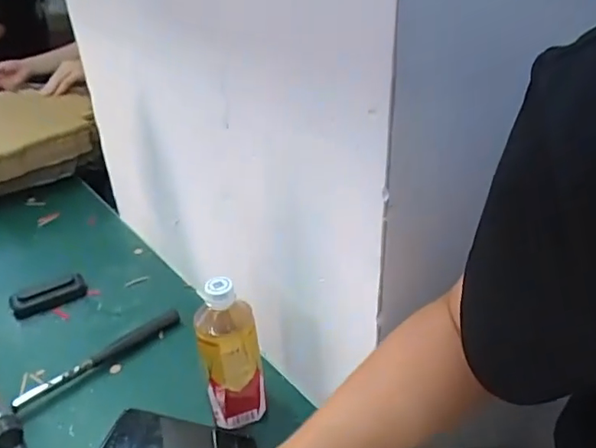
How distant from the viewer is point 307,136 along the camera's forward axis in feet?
1.539

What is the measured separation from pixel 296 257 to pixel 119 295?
353 mm

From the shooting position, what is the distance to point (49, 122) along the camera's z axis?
3.995ft

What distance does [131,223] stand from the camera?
983 mm

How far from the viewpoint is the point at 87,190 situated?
1.105 metres

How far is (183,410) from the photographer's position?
726mm

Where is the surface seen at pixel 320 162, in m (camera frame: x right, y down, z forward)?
(0.021, -0.057, 0.508)

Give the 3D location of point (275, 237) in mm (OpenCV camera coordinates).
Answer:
(-26, 15, 609)

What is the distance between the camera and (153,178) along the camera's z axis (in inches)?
33.38

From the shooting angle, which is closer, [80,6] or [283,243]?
[283,243]

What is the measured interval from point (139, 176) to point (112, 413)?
38.0 cm

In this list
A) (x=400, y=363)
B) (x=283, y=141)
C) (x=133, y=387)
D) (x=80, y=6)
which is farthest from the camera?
(x=80, y=6)

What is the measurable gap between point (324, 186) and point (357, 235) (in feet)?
0.302

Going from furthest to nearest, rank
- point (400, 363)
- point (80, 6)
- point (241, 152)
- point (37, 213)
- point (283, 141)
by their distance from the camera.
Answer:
1. point (37, 213)
2. point (80, 6)
3. point (241, 152)
4. point (283, 141)
5. point (400, 363)

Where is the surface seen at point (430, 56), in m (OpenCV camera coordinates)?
(0.091, -0.116, 0.377)

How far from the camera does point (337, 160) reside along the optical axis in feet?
1.667

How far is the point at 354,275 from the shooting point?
653mm

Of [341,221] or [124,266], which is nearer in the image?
[341,221]

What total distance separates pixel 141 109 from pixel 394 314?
1.585 feet

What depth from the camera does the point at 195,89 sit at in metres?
0.617

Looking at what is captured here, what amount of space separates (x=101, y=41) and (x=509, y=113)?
2.175 feet

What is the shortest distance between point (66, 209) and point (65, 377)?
17.59 inches

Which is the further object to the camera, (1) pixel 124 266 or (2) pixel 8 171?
(2) pixel 8 171
